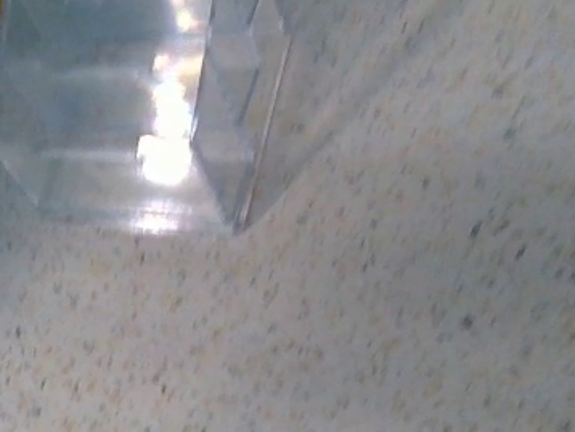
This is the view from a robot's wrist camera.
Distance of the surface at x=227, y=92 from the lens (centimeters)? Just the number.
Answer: 24.2
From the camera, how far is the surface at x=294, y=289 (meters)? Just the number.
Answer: 0.231
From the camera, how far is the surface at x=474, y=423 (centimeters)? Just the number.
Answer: 19.3
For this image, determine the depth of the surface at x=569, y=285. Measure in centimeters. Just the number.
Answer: 20.1
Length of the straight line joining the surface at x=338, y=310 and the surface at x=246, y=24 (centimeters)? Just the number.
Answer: 11.7
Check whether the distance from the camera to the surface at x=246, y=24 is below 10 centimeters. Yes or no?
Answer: no
